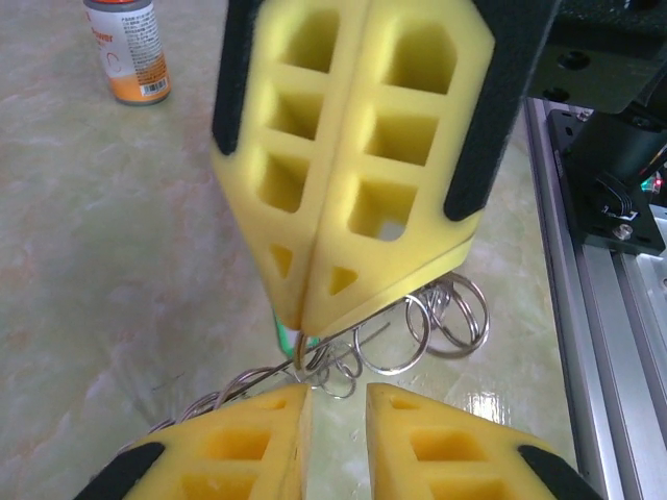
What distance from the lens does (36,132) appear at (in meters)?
0.35

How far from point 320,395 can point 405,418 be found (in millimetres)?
161

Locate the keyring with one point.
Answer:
(417, 328)

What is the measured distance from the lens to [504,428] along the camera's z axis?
0.229 ft

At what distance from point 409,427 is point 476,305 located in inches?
8.70

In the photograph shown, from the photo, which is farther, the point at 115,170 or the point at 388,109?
the point at 115,170

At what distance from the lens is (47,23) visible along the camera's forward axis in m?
0.48

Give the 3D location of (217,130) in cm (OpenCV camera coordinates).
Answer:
(-2.2, -2.2, 7.6)

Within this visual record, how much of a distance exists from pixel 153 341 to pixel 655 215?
1.360 feet

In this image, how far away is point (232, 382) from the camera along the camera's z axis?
0.22 m

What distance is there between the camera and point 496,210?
341 millimetres

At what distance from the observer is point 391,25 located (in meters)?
0.06

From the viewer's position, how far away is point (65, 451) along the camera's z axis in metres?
0.19

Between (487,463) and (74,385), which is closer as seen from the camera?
(487,463)

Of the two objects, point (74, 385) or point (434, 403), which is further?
point (74, 385)

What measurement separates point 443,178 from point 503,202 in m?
0.31

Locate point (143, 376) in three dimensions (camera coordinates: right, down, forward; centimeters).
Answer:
(-10.4, 6.9, 22.1)

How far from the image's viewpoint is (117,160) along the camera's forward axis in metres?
0.33
